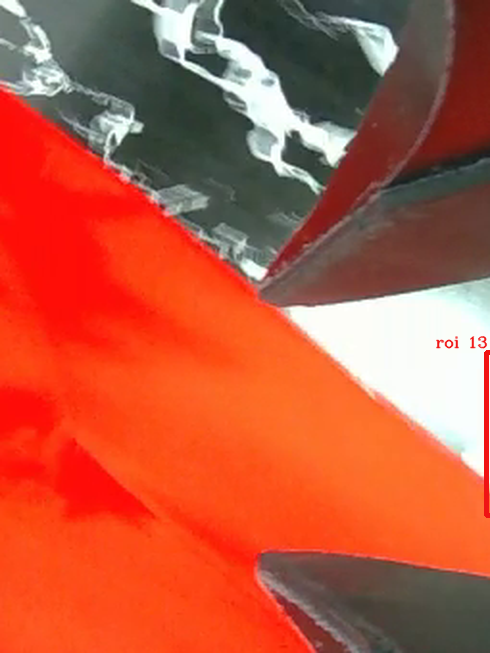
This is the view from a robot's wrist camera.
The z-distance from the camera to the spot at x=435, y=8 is 2.8 inches.
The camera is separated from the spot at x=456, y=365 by 12.8 inches.
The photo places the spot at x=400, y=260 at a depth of 4.6 inches.
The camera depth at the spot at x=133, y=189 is 11.9 inches.
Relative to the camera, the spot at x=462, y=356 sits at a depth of 12.8 inches.
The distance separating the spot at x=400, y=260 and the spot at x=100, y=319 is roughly 7.9 inches.
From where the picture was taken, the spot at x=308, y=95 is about 12.0 inches away.
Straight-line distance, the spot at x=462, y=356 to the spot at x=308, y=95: 4.9 inches.
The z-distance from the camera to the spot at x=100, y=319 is 11.8 inches.
